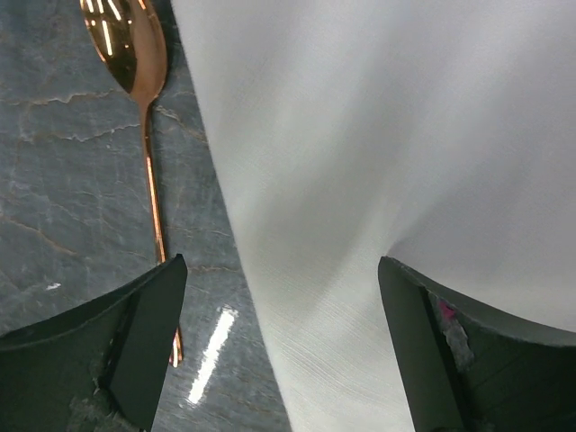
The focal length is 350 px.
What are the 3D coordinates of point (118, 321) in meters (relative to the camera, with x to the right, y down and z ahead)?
(-0.043, 0.027, 0.090)

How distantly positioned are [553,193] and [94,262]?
0.796 ft

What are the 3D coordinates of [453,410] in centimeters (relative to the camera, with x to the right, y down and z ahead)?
(4.1, 4.8, 8.5)

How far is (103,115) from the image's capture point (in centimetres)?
18.8

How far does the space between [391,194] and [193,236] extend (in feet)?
0.345

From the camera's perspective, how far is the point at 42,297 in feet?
0.820

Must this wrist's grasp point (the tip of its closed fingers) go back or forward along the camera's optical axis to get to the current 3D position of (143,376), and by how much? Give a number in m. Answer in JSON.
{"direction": "back", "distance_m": 0.044}

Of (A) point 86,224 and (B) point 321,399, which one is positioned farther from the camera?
(A) point 86,224

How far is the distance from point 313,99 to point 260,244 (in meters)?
0.074

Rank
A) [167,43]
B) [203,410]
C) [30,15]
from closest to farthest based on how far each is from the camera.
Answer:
[167,43] → [30,15] → [203,410]

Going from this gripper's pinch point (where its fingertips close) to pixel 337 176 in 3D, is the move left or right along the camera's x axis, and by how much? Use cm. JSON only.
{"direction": "right", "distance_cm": 2.4}

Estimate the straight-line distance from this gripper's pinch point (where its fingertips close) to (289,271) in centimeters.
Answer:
2.8

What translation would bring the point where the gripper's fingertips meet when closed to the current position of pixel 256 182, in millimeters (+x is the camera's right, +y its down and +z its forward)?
(-12, -37, 19)

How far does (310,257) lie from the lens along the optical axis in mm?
170

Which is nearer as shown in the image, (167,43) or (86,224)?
(167,43)

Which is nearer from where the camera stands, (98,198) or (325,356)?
(325,356)

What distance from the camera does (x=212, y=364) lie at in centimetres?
21.1

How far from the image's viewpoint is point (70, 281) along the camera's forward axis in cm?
23.5

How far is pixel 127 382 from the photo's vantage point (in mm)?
94

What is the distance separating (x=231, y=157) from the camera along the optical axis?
168 mm

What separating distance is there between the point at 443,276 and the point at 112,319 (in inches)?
5.02

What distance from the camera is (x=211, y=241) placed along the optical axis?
18.7cm

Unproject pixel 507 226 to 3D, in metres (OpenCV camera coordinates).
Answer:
(0.087, 0.004, 0.137)

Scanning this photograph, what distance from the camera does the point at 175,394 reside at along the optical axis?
0.757ft

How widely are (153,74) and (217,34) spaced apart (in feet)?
0.112

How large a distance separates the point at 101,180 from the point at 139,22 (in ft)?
0.309

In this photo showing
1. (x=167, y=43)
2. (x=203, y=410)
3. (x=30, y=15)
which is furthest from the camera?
(x=203, y=410)
